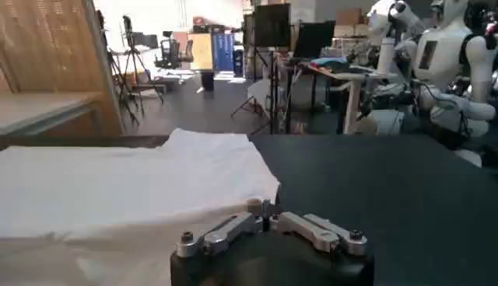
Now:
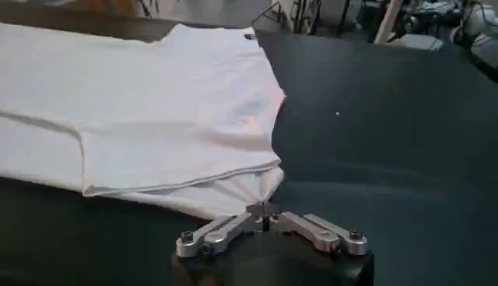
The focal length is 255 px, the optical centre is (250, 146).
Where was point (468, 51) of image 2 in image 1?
[428, 120]
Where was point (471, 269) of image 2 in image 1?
out of view
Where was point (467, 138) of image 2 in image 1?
[467, 229]
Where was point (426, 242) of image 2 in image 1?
out of view
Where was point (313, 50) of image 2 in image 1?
[292, 149]
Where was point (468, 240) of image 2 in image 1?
out of view
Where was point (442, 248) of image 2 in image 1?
out of view
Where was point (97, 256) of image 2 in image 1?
out of view
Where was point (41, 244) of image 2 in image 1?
out of view
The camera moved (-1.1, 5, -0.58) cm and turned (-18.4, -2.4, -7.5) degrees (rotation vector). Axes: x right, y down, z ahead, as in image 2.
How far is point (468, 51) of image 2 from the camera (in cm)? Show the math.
In image 1: (428, 120)
Lens distortion: small
Corrected for the turn = (428, 120) rotated by (18.4, 2.4, 7.5) degrees = (467, 57)
Disparity in y = 57 − 51 = 6 px, too small to triangulate
Estimated depth ≈ 136.2 cm
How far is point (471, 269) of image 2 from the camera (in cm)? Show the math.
In image 1: out of view, so can't triangulate
Estimated depth ≈ 21.3 cm
